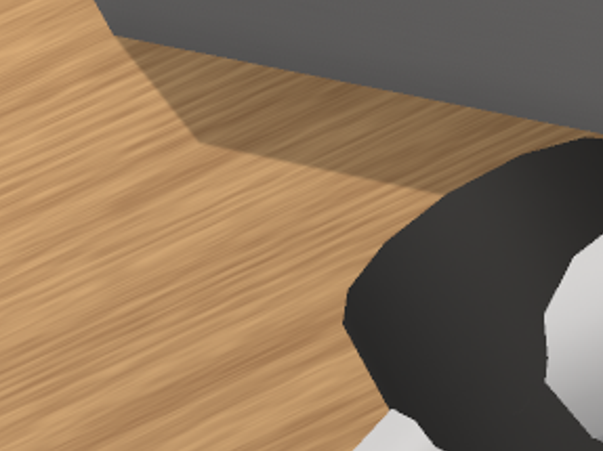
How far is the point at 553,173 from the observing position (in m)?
0.318

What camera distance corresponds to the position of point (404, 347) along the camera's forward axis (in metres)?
0.323

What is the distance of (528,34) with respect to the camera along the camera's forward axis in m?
0.684

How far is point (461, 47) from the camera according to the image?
0.715 meters

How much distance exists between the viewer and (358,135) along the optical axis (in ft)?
2.545

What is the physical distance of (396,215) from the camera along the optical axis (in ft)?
2.475

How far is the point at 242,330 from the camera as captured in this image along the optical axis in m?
0.744
